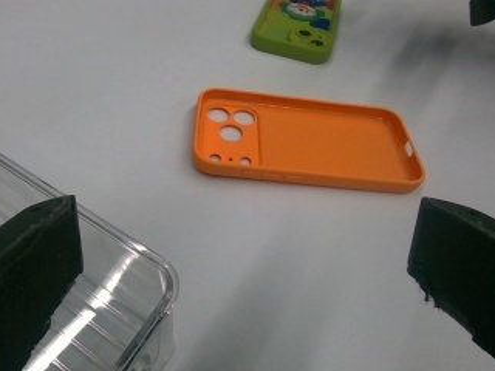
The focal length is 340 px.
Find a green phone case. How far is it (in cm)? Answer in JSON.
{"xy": [297, 25], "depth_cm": 32.3}
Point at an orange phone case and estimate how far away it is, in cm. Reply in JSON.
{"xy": [308, 142], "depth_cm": 23.6}
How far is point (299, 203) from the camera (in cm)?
20.5
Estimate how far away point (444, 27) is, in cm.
37.2
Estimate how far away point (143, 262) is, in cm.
17.4
